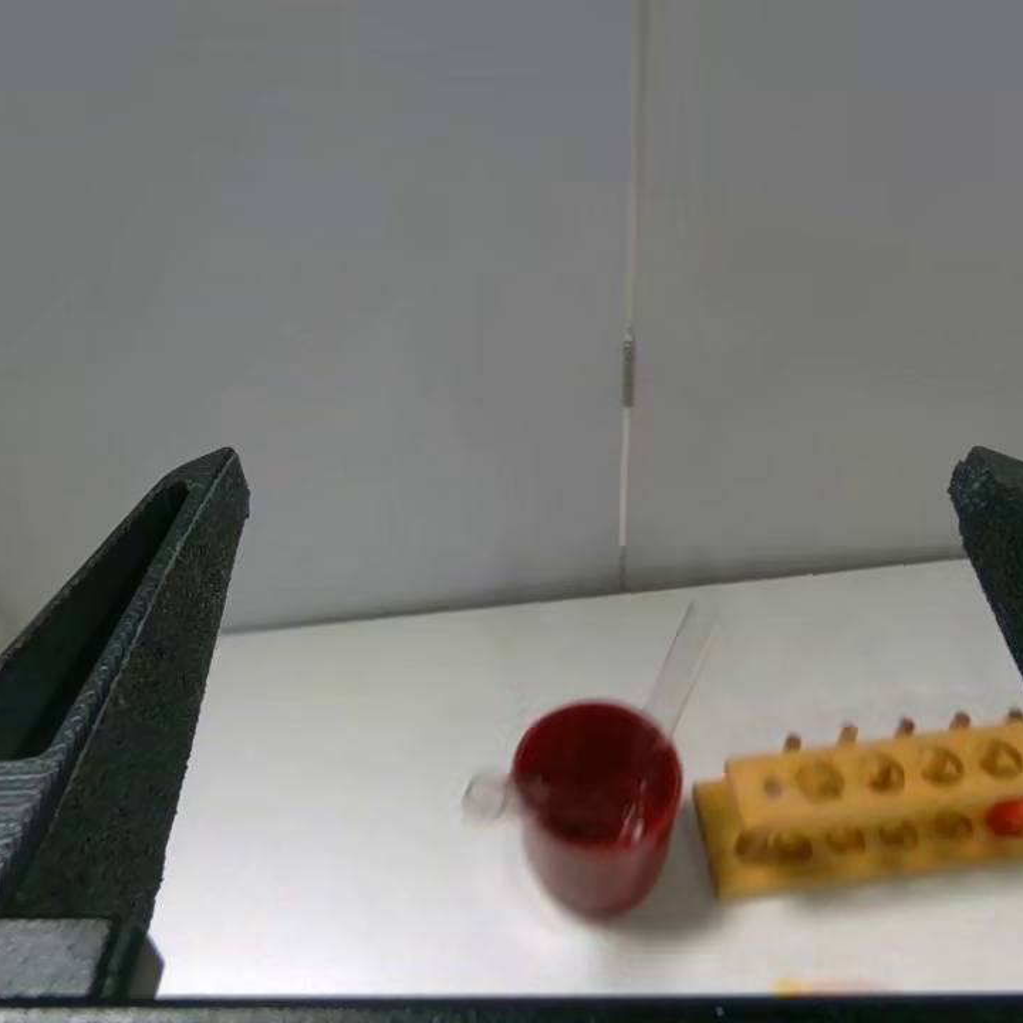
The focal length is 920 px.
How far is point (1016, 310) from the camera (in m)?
0.518
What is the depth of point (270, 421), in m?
0.529
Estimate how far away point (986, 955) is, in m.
0.459
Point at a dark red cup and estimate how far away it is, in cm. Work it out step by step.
Position in the image: (593, 776)
Edge pixels: (581, 704), (623, 910)
Apparent size = sqrt((623 - 581)^2 + (910 - 704)^2) = 210 px
Physical size ≈ 10.7 cm
Depth = focal length * physical size / apparent size = 920 * 10.7 / 210 = 46.9 cm
